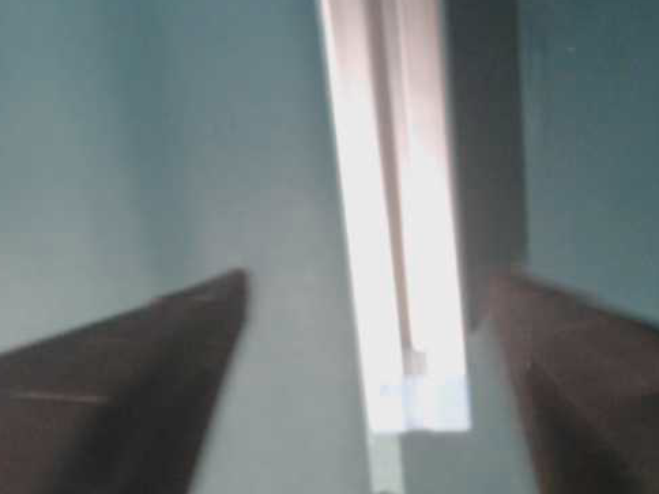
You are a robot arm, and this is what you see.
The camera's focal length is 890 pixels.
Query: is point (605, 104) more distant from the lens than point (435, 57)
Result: Yes
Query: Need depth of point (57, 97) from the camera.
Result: About 11.4 inches
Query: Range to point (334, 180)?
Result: About 11.2 inches
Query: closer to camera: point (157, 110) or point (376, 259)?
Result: Point (376, 259)
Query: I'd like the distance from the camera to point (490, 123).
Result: About 10.6 inches
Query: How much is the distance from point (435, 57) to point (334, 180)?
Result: About 3.1 inches
